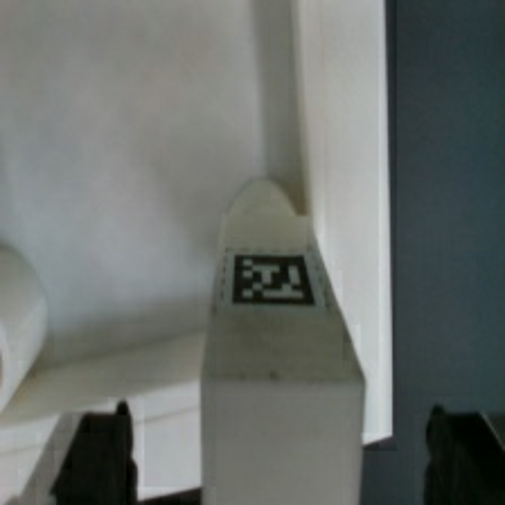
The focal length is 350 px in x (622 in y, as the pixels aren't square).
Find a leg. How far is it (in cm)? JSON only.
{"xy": [280, 339], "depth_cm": 7.5}
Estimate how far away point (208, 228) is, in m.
0.153
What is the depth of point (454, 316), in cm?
16.7
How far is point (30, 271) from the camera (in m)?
0.154
